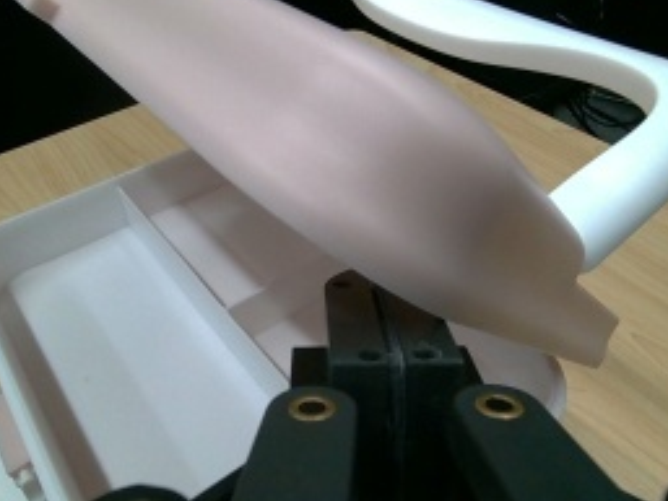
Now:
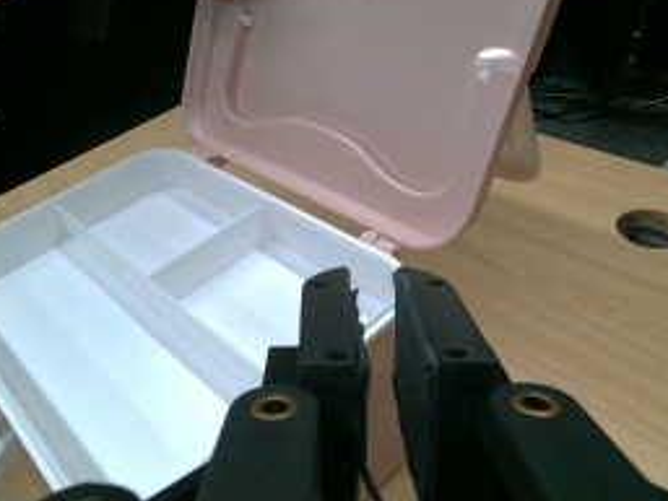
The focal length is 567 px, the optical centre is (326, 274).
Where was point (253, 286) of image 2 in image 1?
hidden
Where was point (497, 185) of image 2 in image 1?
hidden
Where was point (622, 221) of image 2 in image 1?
out of view
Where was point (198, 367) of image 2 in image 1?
hidden
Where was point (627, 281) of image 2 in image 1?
out of view
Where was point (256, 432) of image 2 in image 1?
on the gripper
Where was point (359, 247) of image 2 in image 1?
hidden
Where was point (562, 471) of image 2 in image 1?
on the gripper
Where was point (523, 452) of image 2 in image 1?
on the gripper
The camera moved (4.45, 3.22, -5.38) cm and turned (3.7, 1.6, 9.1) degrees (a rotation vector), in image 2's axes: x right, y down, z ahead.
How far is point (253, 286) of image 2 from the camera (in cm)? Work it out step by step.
Same point in image 1: hidden, so can't triangulate
Estimated depth ≈ 29.1 cm
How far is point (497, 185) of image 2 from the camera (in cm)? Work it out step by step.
Same point in image 1: hidden, so can't triangulate
Estimated depth ≈ 50.9 cm
